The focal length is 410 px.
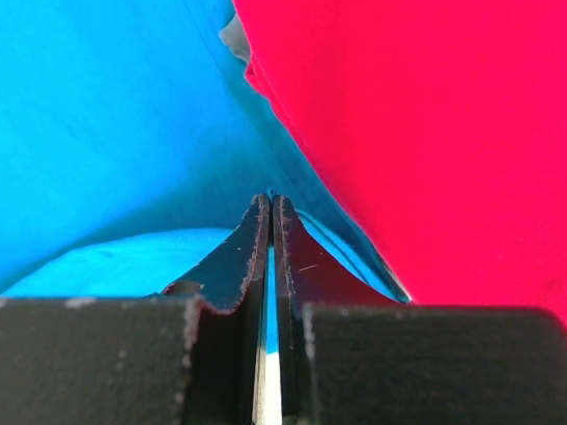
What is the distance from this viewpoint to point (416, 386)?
0.036 meters

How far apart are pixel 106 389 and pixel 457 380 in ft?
0.107

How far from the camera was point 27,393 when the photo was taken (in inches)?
1.35

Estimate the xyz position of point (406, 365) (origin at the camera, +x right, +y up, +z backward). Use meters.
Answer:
(0.012, -0.014, -0.037)

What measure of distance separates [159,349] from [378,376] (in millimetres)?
21

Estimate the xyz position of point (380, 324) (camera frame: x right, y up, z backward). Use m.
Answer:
(0.010, -0.011, -0.039)

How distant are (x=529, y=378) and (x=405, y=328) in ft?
0.040

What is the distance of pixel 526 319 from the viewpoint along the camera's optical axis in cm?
4.0

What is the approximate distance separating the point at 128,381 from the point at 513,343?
0.124 feet

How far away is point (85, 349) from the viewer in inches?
1.45

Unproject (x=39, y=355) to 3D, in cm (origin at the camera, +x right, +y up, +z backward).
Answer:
(-2.3, -1.3, -3.6)

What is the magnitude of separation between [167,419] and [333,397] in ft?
0.051

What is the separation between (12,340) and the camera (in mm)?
36

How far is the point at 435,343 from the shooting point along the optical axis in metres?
0.039

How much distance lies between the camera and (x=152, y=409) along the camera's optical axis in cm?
3.6

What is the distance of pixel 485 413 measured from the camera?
0.036 m

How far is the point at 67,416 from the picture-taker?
0.113 ft
